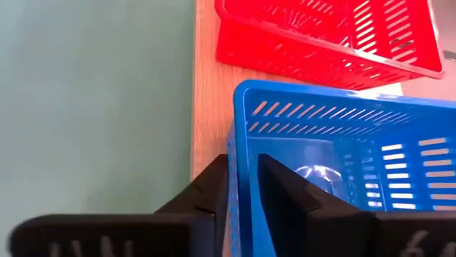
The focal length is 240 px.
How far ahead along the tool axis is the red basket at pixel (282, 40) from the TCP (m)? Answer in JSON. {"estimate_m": 0.047}
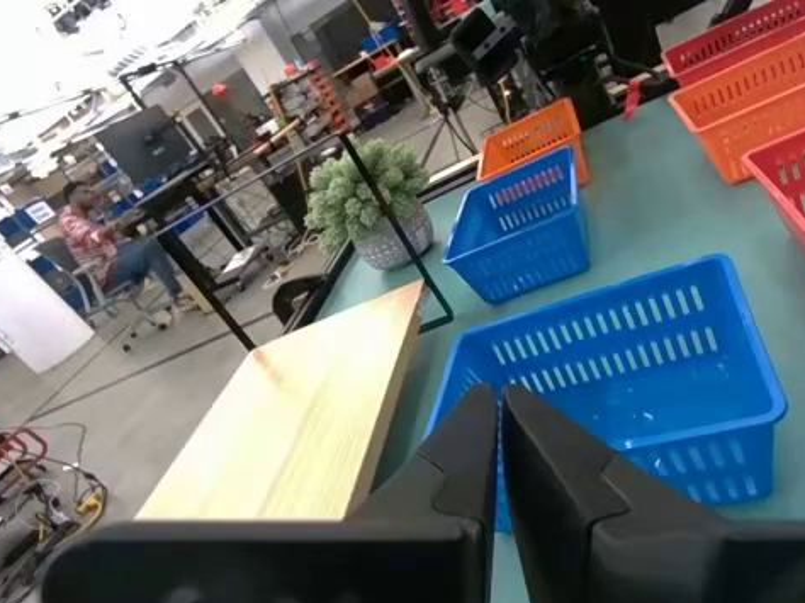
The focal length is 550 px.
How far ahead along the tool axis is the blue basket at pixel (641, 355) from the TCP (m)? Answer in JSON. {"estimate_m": 0.291}
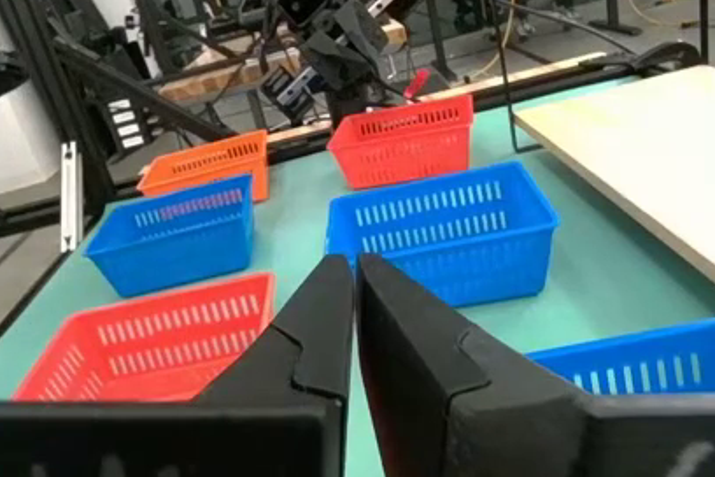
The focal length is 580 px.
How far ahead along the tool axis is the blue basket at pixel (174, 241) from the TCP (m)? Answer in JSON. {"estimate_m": 0.341}
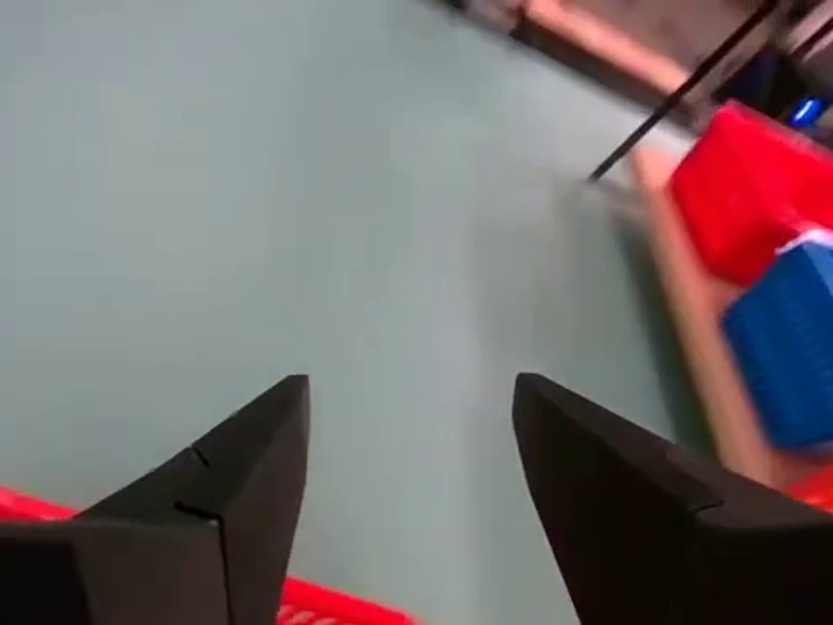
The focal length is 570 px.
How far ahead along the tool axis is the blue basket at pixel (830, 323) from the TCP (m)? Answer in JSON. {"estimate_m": 0.163}
